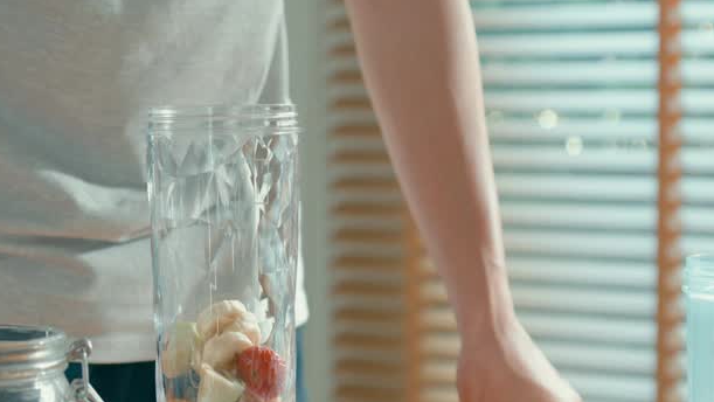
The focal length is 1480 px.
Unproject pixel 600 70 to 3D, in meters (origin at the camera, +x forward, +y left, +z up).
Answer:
(2.81, -0.45, 0.24)

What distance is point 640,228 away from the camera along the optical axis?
2.75 metres

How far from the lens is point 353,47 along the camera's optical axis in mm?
2977

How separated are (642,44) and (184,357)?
6.42ft

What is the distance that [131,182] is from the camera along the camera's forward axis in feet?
4.39

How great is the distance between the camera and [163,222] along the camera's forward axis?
992 mm

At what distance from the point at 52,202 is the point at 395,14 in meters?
0.45

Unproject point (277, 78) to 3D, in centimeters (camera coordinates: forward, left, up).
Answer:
(147, 8, 12)

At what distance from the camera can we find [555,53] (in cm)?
284

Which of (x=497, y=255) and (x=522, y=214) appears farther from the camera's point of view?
(x=522, y=214)

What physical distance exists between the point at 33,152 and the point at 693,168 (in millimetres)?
1656

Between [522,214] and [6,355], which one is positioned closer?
[6,355]

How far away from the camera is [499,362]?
1318 mm

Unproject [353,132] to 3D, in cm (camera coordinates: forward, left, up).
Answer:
(300, 1, 14)

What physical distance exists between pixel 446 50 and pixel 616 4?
1345 millimetres

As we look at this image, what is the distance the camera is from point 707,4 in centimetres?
270

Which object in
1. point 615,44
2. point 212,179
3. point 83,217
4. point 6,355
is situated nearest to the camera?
point 6,355

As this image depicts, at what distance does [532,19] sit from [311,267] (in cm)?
68

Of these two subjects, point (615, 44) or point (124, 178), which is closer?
point (124, 178)

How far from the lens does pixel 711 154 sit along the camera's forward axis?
8.89ft

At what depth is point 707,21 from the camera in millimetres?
2681

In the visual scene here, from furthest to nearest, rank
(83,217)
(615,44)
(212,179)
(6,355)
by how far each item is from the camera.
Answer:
(615,44), (83,217), (212,179), (6,355)

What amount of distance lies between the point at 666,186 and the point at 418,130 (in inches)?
50.6
